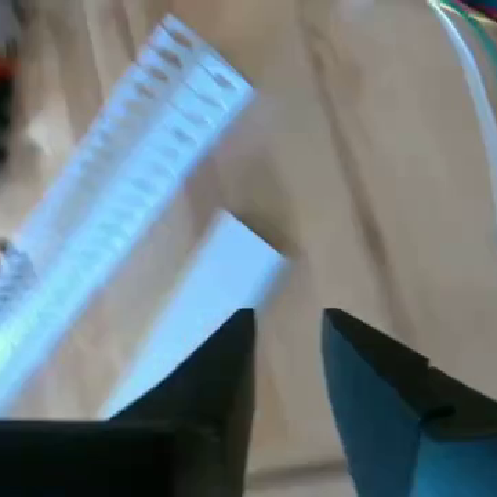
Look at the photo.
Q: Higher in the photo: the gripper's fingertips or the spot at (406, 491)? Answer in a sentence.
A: In the photo, the gripper's fingertips appear higher than the spot at (406, 491).
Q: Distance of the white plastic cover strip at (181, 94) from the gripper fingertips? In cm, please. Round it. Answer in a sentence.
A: The straight-line distance between the gripper tips and the white plastic cover strip at (181, 94) is 20 centimeters.
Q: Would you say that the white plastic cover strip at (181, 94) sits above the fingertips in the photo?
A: Yes.
